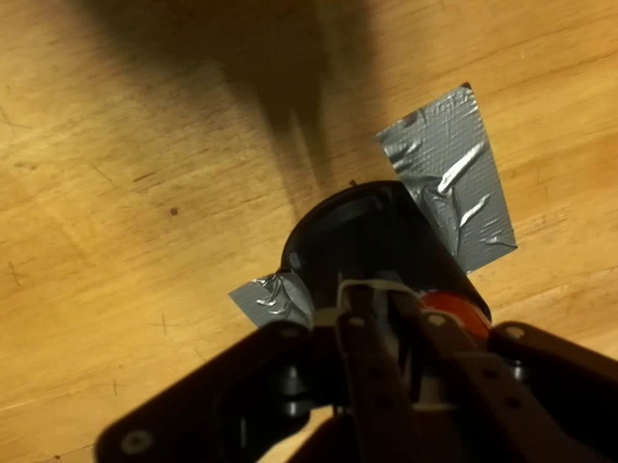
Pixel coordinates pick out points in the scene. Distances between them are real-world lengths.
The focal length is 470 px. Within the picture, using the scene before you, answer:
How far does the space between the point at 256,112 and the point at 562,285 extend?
0.254 meters

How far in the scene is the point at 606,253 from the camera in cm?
32.7

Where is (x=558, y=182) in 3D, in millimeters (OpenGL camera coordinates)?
(142, 28, -279)

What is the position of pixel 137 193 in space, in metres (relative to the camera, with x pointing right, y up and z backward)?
(-0.084, 0.019, -0.227)

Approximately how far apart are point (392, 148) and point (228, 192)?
8.6cm

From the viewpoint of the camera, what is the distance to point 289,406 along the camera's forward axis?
0.121 meters

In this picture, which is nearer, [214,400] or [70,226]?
[214,400]

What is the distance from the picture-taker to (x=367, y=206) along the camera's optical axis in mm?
248

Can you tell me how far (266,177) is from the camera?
0.237m

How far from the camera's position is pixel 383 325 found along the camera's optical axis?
0.158 meters

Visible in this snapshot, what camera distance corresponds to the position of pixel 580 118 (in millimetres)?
254

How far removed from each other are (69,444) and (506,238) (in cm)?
34.1

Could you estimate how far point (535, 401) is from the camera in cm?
9.2

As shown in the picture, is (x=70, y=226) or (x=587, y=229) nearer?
(x=70, y=226)

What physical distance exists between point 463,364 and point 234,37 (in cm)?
15.3

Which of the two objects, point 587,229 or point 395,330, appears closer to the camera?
point 395,330

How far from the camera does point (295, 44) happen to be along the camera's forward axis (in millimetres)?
199
